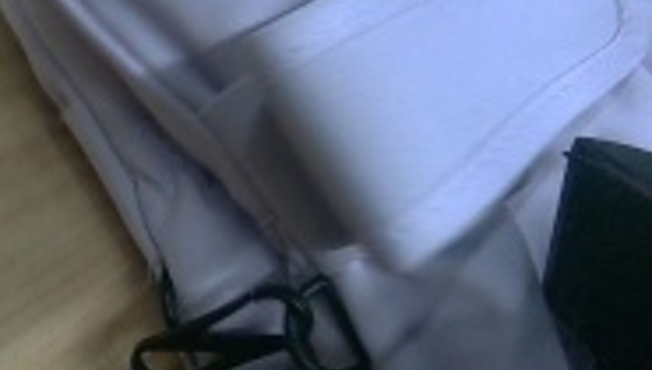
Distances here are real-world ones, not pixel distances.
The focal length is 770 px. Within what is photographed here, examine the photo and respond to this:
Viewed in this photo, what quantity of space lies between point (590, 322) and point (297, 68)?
4.4 centimetres

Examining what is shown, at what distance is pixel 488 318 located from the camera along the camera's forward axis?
98 mm

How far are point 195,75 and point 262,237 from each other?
0.026m

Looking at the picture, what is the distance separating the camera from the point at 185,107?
11.0cm

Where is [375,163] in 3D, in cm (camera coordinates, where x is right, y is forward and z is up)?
(0.5, 9.5, 0.3)

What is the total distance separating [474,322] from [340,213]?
0.022 meters

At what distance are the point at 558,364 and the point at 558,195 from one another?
21 mm

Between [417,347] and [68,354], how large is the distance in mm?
49

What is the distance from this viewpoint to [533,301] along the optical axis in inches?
3.92

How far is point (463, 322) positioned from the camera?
98mm

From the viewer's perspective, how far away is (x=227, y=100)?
10.7cm

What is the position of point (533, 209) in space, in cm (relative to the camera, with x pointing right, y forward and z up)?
(2.5, 10.4, -0.3)

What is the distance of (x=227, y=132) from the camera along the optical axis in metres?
0.108

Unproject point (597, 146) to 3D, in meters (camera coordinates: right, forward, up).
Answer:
(0.031, 0.097, 0.005)

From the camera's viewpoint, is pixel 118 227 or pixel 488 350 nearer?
pixel 488 350

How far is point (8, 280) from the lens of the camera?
0.352 feet

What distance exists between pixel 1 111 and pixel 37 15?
1.7 cm

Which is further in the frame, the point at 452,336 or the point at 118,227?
the point at 118,227

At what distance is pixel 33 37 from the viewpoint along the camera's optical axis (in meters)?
0.117

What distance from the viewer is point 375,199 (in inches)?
3.96
